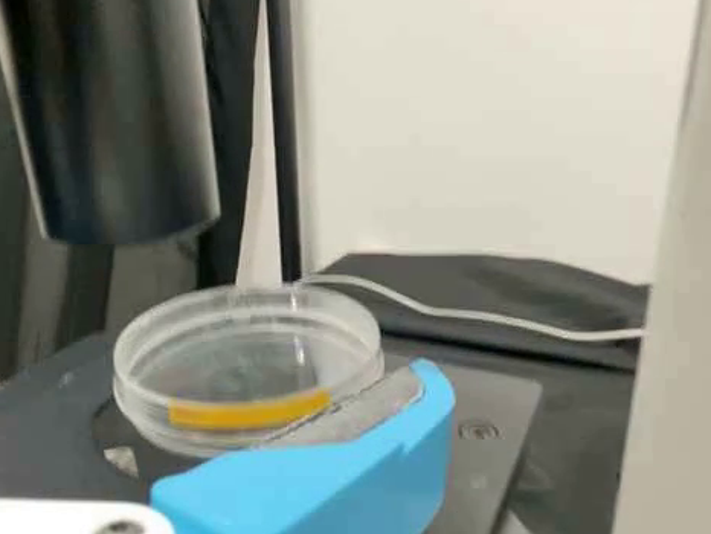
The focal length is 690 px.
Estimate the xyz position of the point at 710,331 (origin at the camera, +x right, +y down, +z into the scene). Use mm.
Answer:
(57, 10, 113)

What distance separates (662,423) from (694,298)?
23 millimetres

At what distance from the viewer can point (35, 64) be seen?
0.14m

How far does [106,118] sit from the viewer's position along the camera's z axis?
0.480 ft

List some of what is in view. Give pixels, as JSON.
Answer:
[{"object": "slick petri dish", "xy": [246, 357]}]

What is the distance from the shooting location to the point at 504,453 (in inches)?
8.27

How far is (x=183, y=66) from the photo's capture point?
6.08 inches

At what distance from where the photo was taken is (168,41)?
15.0 cm

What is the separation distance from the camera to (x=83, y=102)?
144mm

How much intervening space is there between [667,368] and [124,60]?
0.394 feet

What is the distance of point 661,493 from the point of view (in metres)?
0.12

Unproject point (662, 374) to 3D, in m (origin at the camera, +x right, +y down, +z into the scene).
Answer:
(0.052, 0.018, 0.118)

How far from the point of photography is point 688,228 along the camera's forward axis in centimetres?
11.0
